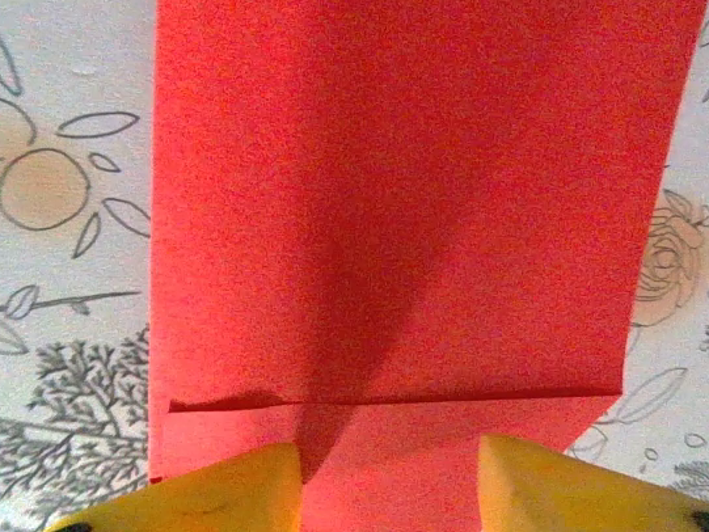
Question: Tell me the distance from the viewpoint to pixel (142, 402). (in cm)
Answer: Around 8.7cm.

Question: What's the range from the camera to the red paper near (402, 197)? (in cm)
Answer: Roughly 8.8cm from the viewpoint.

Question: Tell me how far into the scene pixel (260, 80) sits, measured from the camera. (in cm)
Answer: Estimated at 8.0cm.

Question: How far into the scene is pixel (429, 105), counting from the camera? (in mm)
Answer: The depth is 86mm.

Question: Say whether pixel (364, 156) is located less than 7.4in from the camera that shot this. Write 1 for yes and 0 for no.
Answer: 1

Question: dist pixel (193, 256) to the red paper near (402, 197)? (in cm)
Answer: Just about 3.6cm.

